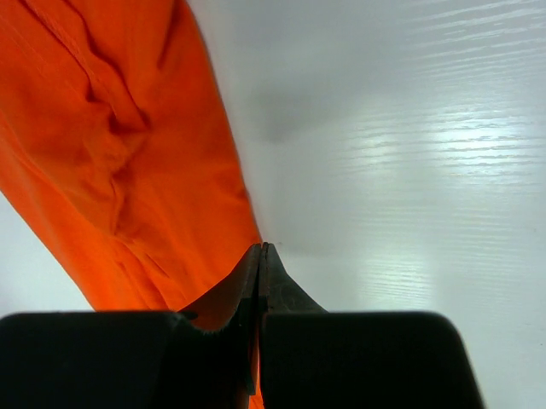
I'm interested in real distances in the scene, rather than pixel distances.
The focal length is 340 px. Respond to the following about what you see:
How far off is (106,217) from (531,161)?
233 mm

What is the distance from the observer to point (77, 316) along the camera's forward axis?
34 mm

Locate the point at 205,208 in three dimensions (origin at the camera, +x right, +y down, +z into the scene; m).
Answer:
(-0.041, 0.001, 0.200)

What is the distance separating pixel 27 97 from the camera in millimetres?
176

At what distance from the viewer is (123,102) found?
168 mm

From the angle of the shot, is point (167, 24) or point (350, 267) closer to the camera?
point (167, 24)

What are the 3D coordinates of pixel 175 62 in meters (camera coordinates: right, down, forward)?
(-0.046, -0.066, 0.154)

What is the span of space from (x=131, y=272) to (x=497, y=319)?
10.26 inches

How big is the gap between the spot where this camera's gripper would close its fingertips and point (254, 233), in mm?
66

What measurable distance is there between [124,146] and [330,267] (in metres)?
0.15

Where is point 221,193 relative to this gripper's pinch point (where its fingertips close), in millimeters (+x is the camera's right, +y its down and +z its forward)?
(-25, -27, 45)

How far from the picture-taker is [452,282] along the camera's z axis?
21.1cm

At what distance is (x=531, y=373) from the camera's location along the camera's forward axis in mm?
250

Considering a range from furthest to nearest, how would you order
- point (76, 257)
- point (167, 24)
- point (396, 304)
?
point (76, 257) → point (396, 304) → point (167, 24)

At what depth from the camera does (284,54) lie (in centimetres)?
14.8

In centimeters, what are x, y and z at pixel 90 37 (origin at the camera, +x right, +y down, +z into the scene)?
(-8.6, -8.0, 15.6)

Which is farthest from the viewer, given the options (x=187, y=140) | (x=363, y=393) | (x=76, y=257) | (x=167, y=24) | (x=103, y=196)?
(x=76, y=257)

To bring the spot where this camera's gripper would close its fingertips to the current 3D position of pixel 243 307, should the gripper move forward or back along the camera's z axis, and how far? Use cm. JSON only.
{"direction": "back", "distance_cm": 6.9}

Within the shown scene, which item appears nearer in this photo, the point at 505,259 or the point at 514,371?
the point at 505,259

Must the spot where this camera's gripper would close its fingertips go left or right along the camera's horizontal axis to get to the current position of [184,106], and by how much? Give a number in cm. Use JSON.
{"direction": "left", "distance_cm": 3.9}

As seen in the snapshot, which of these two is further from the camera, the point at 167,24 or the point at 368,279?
the point at 368,279

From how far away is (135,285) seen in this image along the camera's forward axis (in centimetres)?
26.4

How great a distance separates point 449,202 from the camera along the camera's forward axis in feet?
0.58

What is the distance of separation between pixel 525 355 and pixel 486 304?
0.06 m

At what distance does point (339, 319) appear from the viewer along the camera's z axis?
0.03m

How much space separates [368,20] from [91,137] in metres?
0.15

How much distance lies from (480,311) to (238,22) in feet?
0.74
